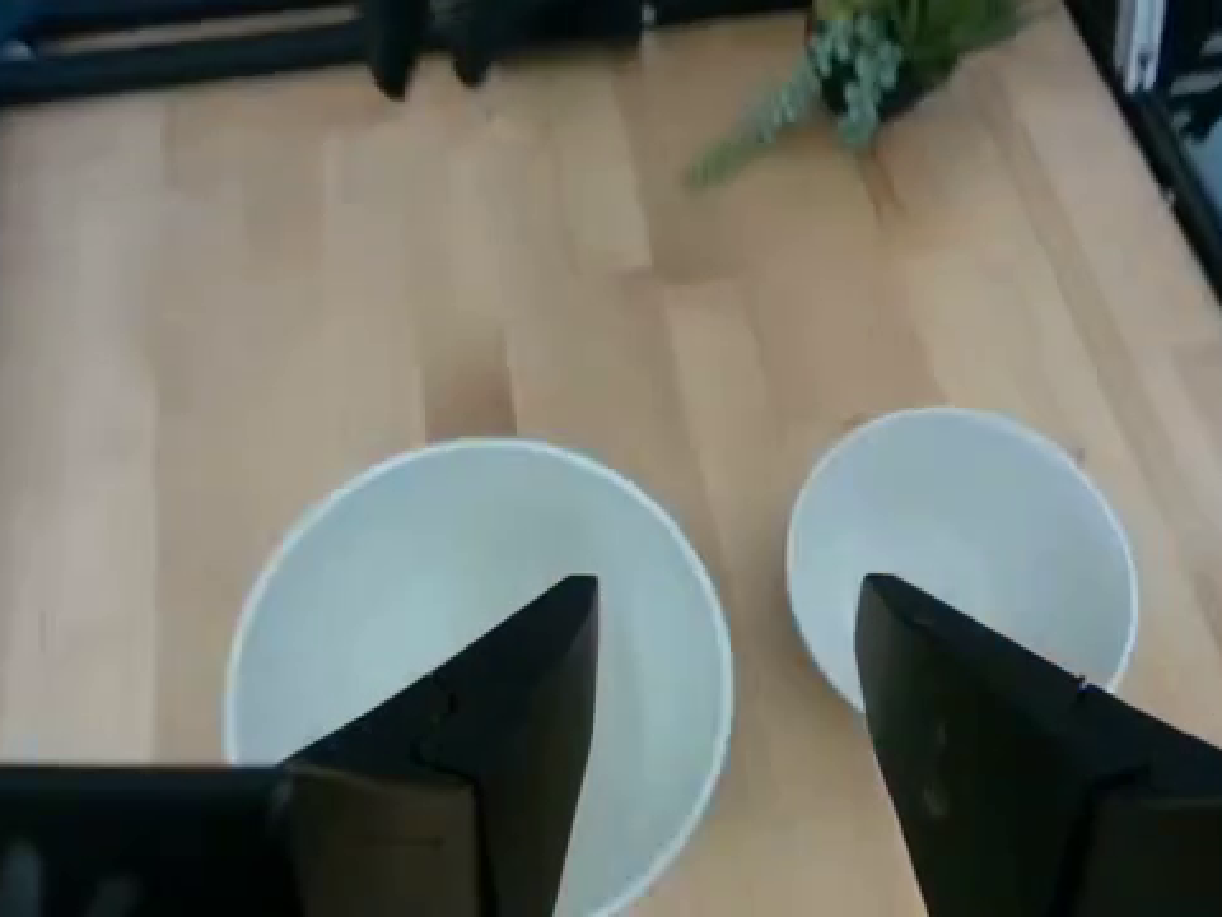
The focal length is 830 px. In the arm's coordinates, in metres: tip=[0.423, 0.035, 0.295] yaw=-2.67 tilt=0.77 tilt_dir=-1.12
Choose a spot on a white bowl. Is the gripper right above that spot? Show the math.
White bowl: pixel (482, 518)
Spot straight below the gripper: (684, 743)
Gap right in the image ≈ -0.073 m
Gap up in the image ≈ 0.081 m
Image right, in the arm's axes = (cos(yaw), sin(yaw)) = (cos(-2.67), sin(-2.67)) = (-0.891, -0.454)
Image up, in the arm's axes = (-sin(yaw), cos(yaw)) = (0.454, -0.891)
Move = gap right × image right + gap up × image up = -0.073 × (-0.891, -0.454) + 0.081 × (0.454, -0.891) = (0.102, -0.039) m
Target = tip + move = (0.423, 0.035) + (0.102, -0.039) = (0.525, -0.004) m
Distance to move = √(0.102² + (-0.039)²) = 0.109 m
Lined up (within 0.02 m)? 0.109 ≥ 0.02, so no
